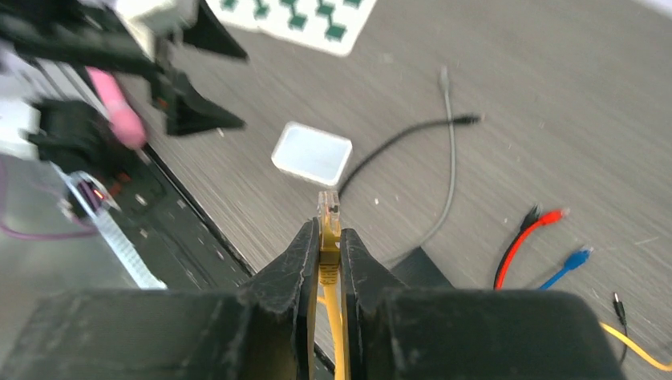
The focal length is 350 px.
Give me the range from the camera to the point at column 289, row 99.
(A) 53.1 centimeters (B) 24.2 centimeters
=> A
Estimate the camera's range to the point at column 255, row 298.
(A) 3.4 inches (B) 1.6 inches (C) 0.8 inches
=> B
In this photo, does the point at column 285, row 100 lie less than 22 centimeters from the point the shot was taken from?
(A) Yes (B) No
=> B
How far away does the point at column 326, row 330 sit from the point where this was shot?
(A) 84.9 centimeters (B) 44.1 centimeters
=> B
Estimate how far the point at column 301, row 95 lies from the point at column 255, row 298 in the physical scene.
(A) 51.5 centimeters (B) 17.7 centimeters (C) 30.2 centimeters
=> A
